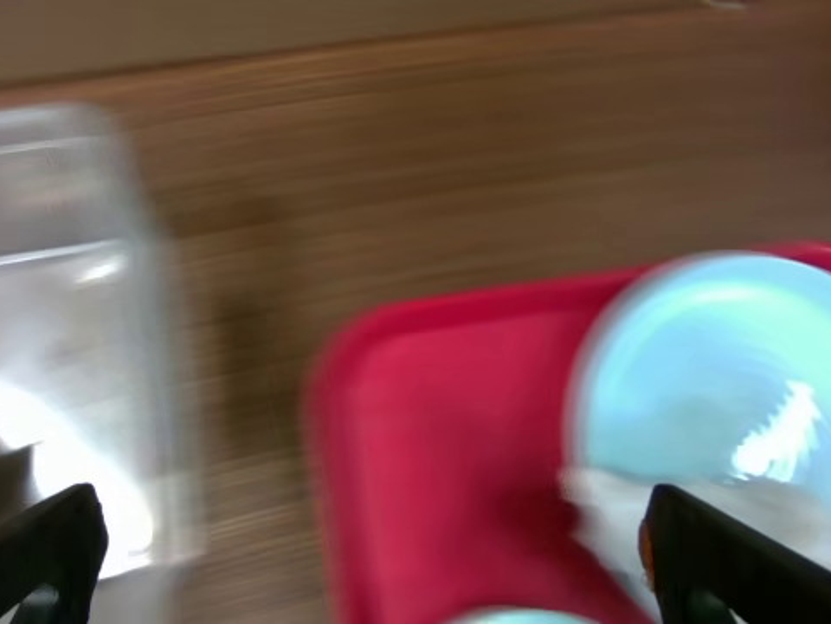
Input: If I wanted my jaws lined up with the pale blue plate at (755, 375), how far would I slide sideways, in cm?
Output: 18.7 cm to the right
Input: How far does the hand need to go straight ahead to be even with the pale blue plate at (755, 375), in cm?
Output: Approx. 16.4 cm
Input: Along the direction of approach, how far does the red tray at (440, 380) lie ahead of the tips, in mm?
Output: Approx. 160 mm
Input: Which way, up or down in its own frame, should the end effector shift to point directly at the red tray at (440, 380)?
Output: Down
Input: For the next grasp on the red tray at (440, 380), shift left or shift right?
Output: Right
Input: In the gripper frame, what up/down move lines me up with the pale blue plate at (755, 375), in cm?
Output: 7.6 cm down
